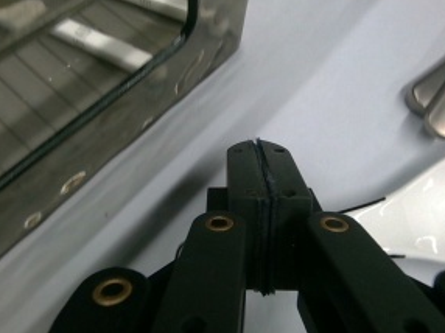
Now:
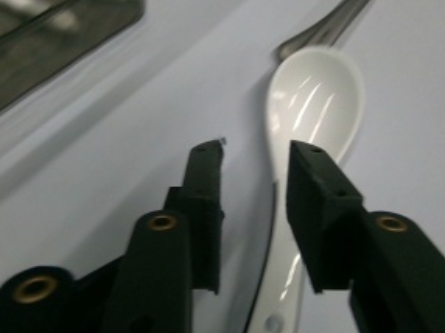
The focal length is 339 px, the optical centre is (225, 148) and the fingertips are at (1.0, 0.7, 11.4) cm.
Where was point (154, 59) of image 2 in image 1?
[255, 108]
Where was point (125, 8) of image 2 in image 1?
[221, 45]
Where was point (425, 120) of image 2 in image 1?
out of view
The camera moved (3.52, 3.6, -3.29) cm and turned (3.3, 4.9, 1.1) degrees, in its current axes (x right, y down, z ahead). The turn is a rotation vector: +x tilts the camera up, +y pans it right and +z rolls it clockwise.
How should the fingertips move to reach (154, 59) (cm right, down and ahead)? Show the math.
Same point in image 1: (255, 108)
Lens distortion: small
Corrected for the turn = (255, 108) rotated by (-3.3, -4.9, -1.1) degrees = (225, 128)
Disparity in x = 225 - 154 = 71 px
Pixels from centre = 225 - 225 = 0 px
Depth = (focal length × move right - pixels from centre × move ahead) / disparity = (339 × 3.52 - 0 × (-3.29)) / 71 = (1193.28 - 0) / 71 = 1193.28 / 71 = 16.8 cm
Right of the camera = (x - centre x) × depth / focal length = (154 - 225) × 16.8 / 339 = -3.5 cm
Down from the camera = (y - centre y) × depth / focal length = (59 - 148) × 16.8 / 339 = -4.4 cm
From the fingertips = (right, down, depth) - fingertips = (-3.5, -4.4, 16.8) - (1.0, 0.7, 11.4) = (-4.5, -5.1, 5.4) cm
If I closed now, would that point be between the fingertips? no
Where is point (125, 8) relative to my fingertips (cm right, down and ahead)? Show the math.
Same point in image 1: (221, 45)
Lens distortion: small
Corrected for the turn = (221, 45) rotated by (-3.3, -4.9, -1.1) degrees = (190, 66)
Disparity in x = 190 - 125 = 65 px
Pixels from centre = 190 - 225 = -35 px
Depth = (focal length × move right - pixels from centre × move ahead) / disparity = (339 × 3.52 - (-35) × (-3.29)) / 65 = (1193.28 - 115.15) / 65 = 1078.13 / 65 = 16.6 cm
Right of the camera = (x - centre x) × depth / focal length = (125 - 225) × 16.6 / 339 = -4.9 cm
Down from the camera = (y - centre y) × depth / focal length = (8 - 148) × 16.6 / 339 = -6.9 cm
From the fingertips = (right, down, depth) - fingertips = (-4.9, -6.9, 16.6) - (1.0, 0.7, 11.4) = (-5.9, -7.6, 5.2) cm
If I closed now, would that point be between the fingertips? no
